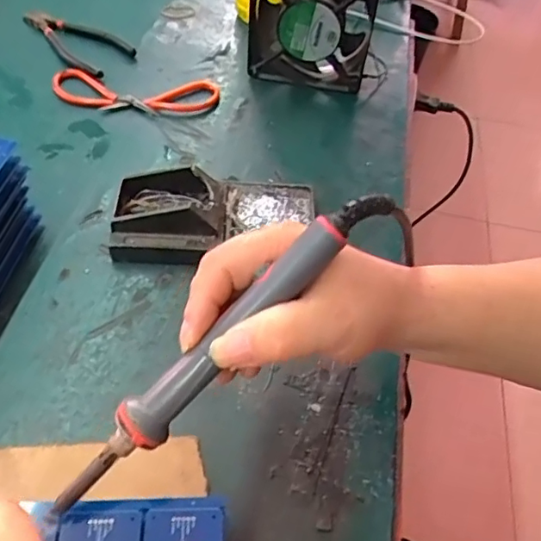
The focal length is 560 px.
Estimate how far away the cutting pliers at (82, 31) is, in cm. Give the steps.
Opposite edges: (23, 16), (135, 59)
Actual size across the view ≈ 13.1 cm
Size in the image = √((135 − 23)² + (59 − 16)²) = 120 px
Distance from the camera = focal length × actual size ÷ size in the image = 560 × 13.1 ÷ 120 = 61.1 cm
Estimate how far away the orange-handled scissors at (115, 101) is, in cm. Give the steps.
Opposite edges: (51, 86), (219, 101)
Actual size across the view ≈ 16.9 cm
Size in the image = √((219 − 51)² + (101 − 86)²) = 169 px
Distance from the camera = focal length × actual size ÷ size in the image = 560 × 16.9 ÷ 169 = 56.0 cm
